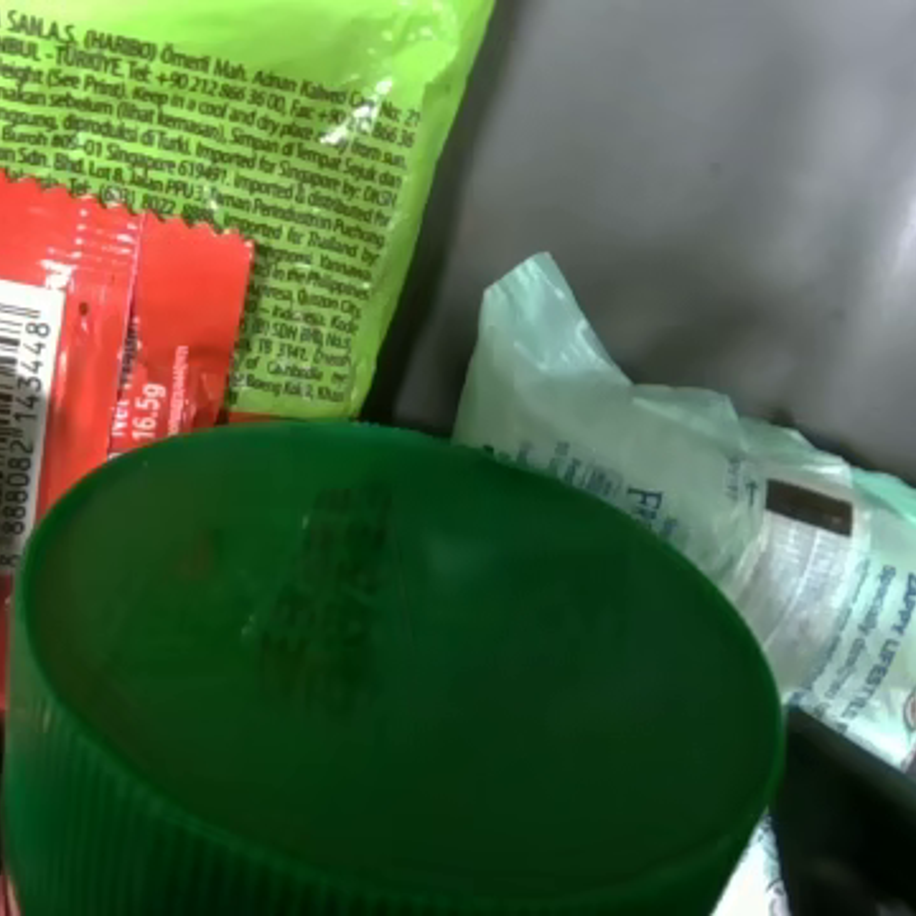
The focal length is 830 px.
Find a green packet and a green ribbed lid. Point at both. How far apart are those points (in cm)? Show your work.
Green packet: pixel (248, 115), depth ≈ 8.8 cm
Green ribbed lid: pixel (395, 695), depth ≈ 6.3 cm
Difference in the image plane ≈ 5.7 cm
Depth difference = 8.8 - 6.3 = 2.5 cm
Distance = sqrt(difference in the image plane^2 + depth difference^2) = sqrt(5.7^2 + 2.5^2) = 6.2 cm
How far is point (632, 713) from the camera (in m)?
0.066
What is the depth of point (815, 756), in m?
0.080
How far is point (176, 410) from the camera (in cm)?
9.5
